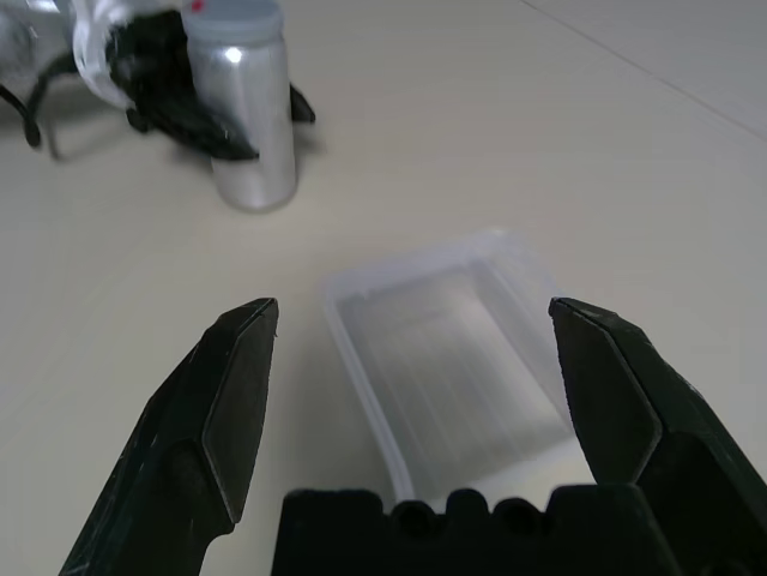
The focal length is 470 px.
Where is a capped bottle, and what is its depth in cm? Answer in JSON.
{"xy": [246, 102], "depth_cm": 27.0}
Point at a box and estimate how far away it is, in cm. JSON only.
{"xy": [451, 360], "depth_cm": 23.8}
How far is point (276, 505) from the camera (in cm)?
19.1
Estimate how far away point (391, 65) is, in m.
0.462
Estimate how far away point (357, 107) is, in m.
0.404
